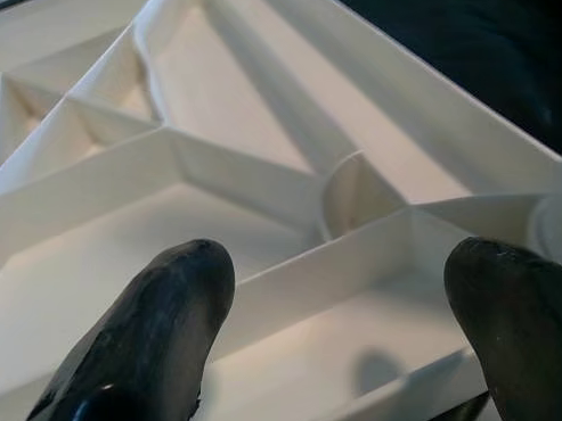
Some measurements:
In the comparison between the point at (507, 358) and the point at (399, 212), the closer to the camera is the point at (507, 358).
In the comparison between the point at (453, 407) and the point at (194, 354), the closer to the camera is the point at (194, 354).
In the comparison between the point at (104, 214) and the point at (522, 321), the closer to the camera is the point at (522, 321).
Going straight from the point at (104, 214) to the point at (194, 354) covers 0.15 m.
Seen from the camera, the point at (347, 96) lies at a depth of 0.22 m.
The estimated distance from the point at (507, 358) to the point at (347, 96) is 0.17 m.
